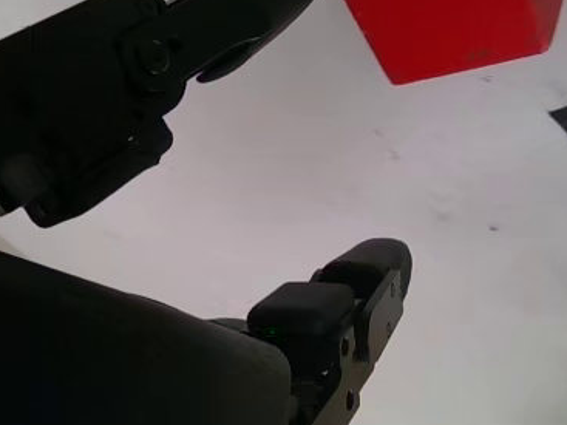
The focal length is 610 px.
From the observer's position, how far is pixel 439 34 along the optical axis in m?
0.17

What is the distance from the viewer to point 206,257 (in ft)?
1.51

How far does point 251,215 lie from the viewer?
0.39 m

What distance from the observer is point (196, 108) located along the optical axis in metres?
0.33

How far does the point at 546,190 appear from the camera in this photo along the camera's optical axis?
274 mm

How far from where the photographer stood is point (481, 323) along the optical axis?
376mm

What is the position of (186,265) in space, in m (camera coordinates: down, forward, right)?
(0.042, 0.489, -0.079)

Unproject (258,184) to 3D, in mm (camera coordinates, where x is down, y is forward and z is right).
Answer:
(-16, 359, -15)

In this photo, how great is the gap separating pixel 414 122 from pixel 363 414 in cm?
37.9

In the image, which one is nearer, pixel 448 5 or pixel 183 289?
pixel 448 5

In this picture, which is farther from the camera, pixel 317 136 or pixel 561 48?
pixel 317 136

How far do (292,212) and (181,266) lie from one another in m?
0.16

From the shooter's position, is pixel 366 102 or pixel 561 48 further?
pixel 366 102

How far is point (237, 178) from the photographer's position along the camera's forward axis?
0.36 m

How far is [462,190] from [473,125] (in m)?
0.04

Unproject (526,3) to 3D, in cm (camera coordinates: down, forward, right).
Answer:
(-5.3, 15.8, 6.2)

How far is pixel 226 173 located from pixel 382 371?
22.2 centimetres

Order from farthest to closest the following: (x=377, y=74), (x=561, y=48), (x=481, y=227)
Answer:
(x=481, y=227), (x=377, y=74), (x=561, y=48)

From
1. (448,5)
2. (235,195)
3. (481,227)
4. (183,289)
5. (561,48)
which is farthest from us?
(183,289)

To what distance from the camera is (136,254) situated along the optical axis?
512mm

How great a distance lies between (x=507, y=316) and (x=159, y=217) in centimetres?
24.1

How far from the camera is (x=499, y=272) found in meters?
0.33

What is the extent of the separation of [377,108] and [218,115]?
91 millimetres
